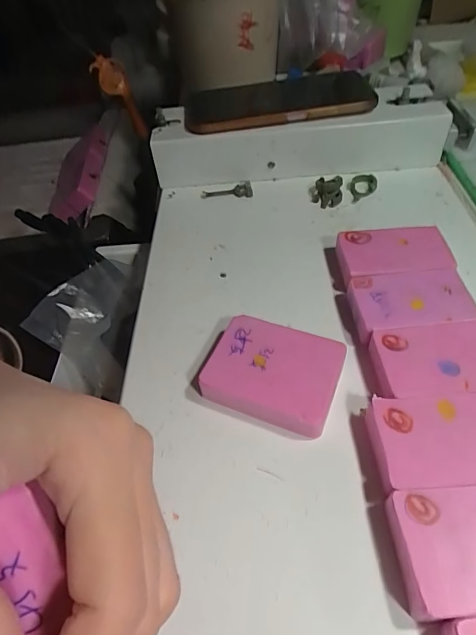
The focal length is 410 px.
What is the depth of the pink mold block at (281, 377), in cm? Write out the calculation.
Edge pixels: (211, 352), (335, 393)
Actual size ≈ 7.3 cm
Size in the image = √((335 − 211)² + (393 − 352)²) = 131 px
Depth = focal length × actual size ÷ size in the image = 410 × 7.3 ÷ 131 = 22.8 cm
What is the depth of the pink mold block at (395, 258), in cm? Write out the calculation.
Edge pixels: (338, 261), (446, 241)
Actual size ≈ 7.6 cm
Size in the image = √((446 − 338)² + (261 − 241)²) = 110 px
Depth = focal length × actual size ÷ size in the image = 410 × 7.6 ÷ 110 = 28.3 cm
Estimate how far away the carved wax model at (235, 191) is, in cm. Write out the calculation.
Edge pixels: (201, 197), (252, 188)
Actual size ≈ 4.6 cm
Size in the image = √((252 − 201)² + (197 − 188)²) = 52 px
Depth = focal length × actual size ÷ size in the image = 410 × 4.6 ÷ 52 = 36.3 cm
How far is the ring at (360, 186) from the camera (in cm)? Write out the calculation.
Edge pixels: (347, 187), (377, 187)
Actual size ≈ 2.5 cm
Size in the image = 377 − 347 = 30 px
Depth = focal length × actual size ÷ size in the image = 410 × 2.5 ÷ 30 = 34.2 cm
